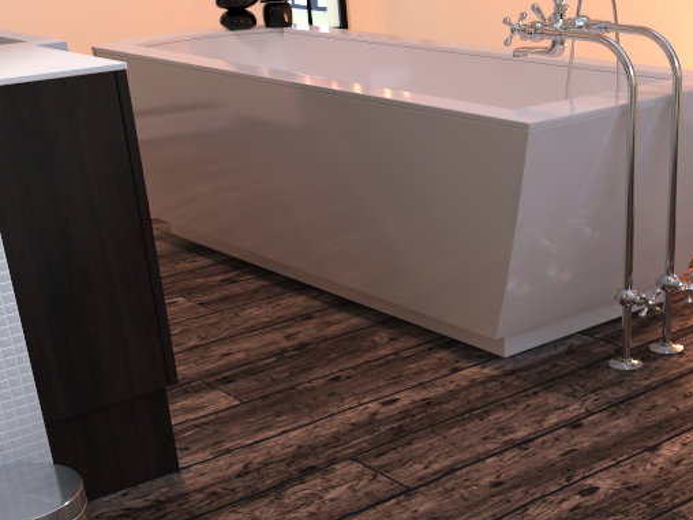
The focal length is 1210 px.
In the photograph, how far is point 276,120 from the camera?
3.45 metres

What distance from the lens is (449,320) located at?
3098mm

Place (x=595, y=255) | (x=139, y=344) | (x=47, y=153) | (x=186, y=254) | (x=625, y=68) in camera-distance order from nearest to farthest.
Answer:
1. (x=47, y=153)
2. (x=139, y=344)
3. (x=625, y=68)
4. (x=595, y=255)
5. (x=186, y=254)

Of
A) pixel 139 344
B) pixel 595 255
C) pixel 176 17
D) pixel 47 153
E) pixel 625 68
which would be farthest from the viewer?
pixel 176 17

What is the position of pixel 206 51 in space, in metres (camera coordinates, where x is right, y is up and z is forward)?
(-0.49, 0.73, 4.48)

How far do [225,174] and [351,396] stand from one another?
1.10 m

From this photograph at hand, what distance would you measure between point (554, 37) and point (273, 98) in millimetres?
872

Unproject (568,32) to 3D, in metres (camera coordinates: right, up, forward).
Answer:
(0.52, 0.53, 2.87)

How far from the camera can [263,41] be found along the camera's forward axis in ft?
15.0

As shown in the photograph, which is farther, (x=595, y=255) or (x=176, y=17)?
(x=176, y=17)

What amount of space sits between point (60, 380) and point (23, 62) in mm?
596

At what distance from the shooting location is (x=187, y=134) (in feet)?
12.8

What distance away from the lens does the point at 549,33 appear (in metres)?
2.91

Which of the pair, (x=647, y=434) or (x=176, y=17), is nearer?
(x=647, y=434)

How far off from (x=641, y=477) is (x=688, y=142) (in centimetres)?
98

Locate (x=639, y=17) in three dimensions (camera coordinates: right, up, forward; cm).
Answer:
(124, 103, 516)

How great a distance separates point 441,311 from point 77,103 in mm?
1176

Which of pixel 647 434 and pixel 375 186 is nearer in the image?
pixel 647 434

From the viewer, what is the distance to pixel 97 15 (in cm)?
572

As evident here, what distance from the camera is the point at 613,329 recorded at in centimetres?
324

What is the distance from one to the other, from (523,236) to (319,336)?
78 centimetres

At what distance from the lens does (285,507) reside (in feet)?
7.93

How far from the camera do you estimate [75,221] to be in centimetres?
233
